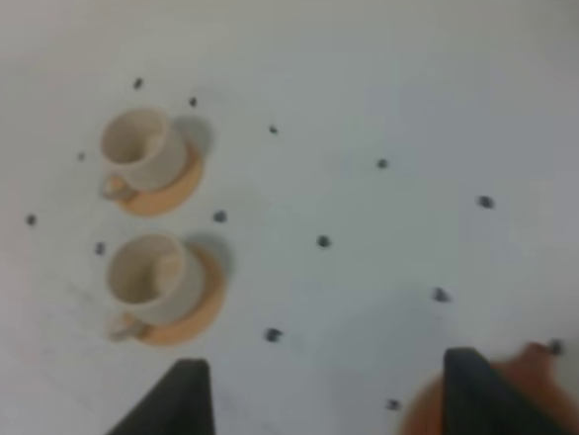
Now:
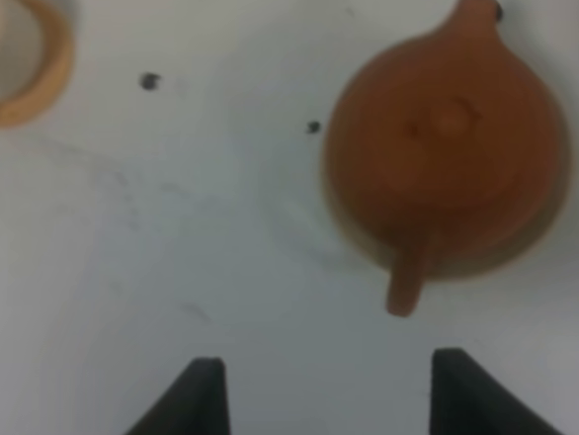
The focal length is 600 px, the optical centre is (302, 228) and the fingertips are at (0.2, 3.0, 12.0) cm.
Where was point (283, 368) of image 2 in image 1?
out of view
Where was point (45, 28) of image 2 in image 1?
[208, 275]
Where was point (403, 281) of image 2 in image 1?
out of view
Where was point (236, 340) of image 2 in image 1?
out of view
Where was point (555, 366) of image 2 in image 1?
out of view
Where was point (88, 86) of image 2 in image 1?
[226, 327]
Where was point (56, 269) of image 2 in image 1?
out of view
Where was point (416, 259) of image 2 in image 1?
out of view
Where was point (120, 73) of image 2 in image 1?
[253, 323]
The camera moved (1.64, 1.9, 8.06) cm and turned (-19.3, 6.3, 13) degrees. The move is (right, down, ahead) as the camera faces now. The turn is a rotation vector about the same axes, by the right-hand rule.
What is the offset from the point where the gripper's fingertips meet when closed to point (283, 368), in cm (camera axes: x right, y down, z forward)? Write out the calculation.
Match in image 1: out of view, so can't triangulate
Depth ≈ 28.0 cm
Right of the camera = (x - centre x) × depth / focal length = (283 - 302) × 28.0 / 600 = -0.9 cm
Down from the camera = (y - centre y) × depth / focal length = (368 - 228) × 28.0 / 600 = 6.5 cm
Offset = (right, down, depth) - fingertips = (-0.9, 6.5, 28.0) - (0.2, 3.0, 12.0) = (-1.1, 3.5, 16.0) cm
Between the fingers? no
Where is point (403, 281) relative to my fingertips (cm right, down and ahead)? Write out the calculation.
Match in image 1: out of view, so can't triangulate
Depth ≈ 23.7 cm
Right of the camera = (x - centre x) × depth / focal length = (403 - 302) × 23.7 / 600 = 4.0 cm
Down from the camera = (y - centre y) × depth / focal length = (281 - 228) × 23.7 / 600 = 2.1 cm
Offset = (right, down, depth) - fingertips = (4.0, 2.1, 23.7) - (0.2, 3.0, 12.0) = (3.8, -0.9, 11.7) cm
Between the fingers? no
